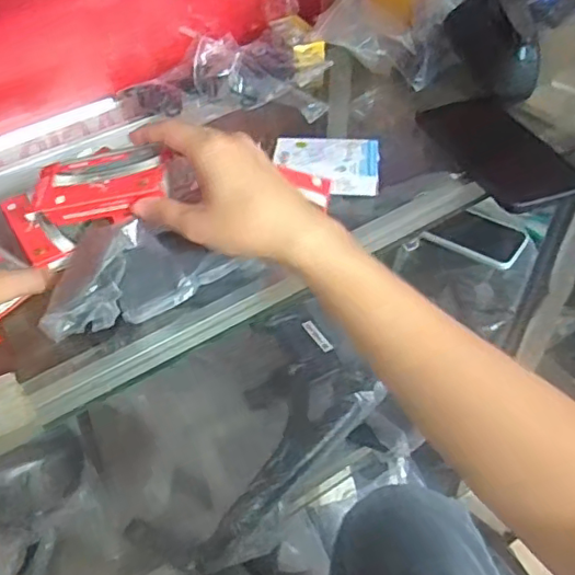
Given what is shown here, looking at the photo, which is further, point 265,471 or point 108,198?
point 265,471

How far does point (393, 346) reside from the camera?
40.6 centimetres

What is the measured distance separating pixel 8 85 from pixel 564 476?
2.551 ft

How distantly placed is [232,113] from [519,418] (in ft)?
1.406

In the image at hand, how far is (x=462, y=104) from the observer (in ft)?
2.117

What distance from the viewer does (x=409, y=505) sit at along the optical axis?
2.000 ft

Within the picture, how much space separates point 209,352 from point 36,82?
44.4 centimetres

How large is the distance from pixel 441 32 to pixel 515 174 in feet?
0.583

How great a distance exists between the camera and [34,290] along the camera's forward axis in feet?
1.474

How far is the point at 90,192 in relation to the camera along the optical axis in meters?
0.463

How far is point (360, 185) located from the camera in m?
0.543

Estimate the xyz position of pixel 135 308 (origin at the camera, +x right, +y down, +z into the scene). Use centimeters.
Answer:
(-11.4, 1.5, 43.8)

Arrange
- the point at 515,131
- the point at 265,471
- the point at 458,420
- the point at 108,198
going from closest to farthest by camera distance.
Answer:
1. the point at 458,420
2. the point at 108,198
3. the point at 515,131
4. the point at 265,471

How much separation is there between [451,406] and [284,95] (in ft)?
1.289

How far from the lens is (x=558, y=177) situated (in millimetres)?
595

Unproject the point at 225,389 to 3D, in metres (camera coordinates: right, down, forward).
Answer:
(-0.092, 0.142, 0.856)

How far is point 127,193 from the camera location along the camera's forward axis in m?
0.459

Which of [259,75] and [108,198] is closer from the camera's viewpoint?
[108,198]

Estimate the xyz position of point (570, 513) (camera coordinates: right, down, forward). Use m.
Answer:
(0.159, 0.129, 0.380)

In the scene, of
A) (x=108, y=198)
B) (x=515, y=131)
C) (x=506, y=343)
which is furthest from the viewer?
(x=506, y=343)

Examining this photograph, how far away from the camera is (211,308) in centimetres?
47.6

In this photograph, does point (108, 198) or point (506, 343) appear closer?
point (108, 198)

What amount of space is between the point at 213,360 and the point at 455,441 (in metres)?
0.496
